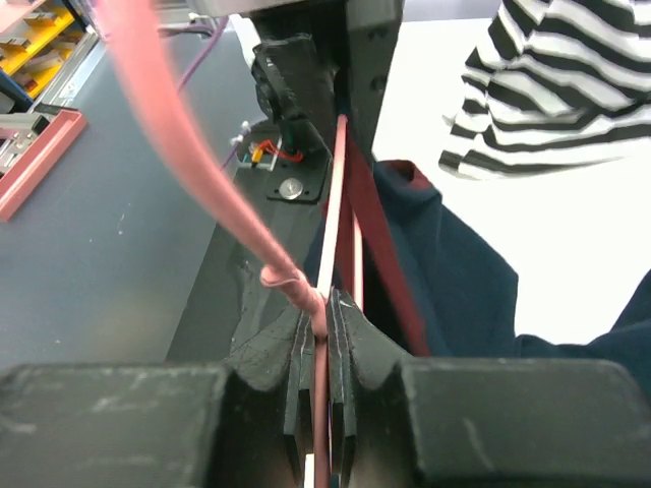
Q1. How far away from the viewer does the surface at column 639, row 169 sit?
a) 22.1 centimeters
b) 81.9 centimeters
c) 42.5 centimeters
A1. c) 42.5 centimeters

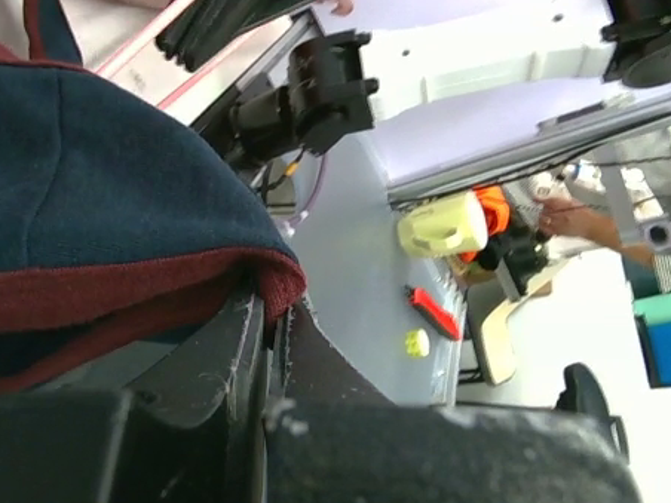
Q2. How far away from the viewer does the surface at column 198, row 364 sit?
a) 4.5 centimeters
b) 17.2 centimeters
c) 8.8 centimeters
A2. c) 8.8 centimeters

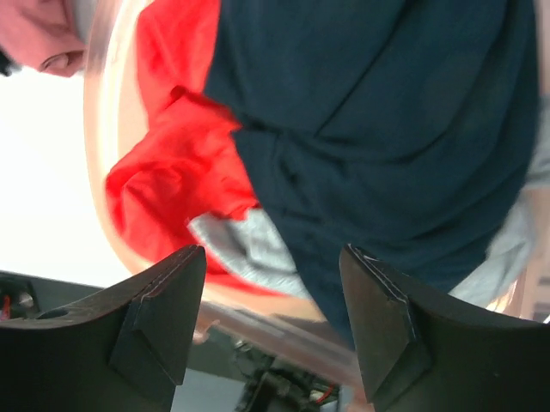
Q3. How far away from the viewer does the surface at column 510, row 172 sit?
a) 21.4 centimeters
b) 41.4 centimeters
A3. a) 21.4 centimeters

